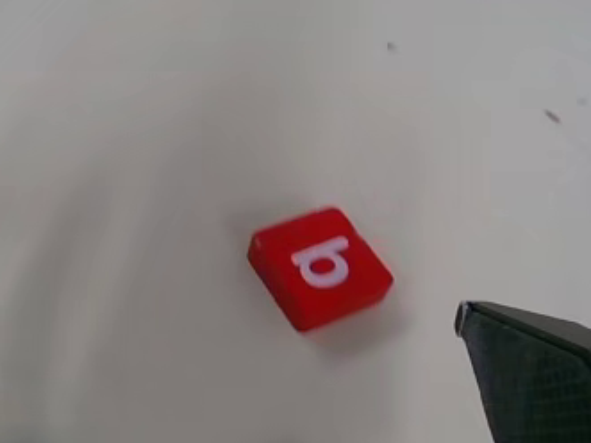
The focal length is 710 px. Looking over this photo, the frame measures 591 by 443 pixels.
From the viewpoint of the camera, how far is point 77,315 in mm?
175

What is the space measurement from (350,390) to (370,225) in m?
0.055

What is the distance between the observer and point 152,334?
177 millimetres

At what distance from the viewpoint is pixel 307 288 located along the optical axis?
18.7 cm

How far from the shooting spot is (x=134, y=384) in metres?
0.167

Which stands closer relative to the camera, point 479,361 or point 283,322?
point 479,361

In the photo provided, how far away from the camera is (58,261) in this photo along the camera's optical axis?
0.185 meters

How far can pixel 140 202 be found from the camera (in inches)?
8.00

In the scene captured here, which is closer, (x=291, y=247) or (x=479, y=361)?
(x=479, y=361)

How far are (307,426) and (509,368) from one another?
0.085 metres

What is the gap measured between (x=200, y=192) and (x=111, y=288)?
0.043 m

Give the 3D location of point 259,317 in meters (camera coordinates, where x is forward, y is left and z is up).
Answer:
(0.188, 0.010, -0.026)

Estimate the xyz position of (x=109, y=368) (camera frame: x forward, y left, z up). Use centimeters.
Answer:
(16.8, 4.6, -3.6)

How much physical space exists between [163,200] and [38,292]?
0.154 feet

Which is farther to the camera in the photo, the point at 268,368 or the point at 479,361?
the point at 268,368

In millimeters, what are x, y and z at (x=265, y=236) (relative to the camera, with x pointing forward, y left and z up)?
(195, 9, -4)

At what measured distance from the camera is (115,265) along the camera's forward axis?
0.188 metres

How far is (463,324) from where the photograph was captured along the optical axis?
112mm

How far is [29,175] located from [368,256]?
0.328 ft

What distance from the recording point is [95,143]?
0.699 feet
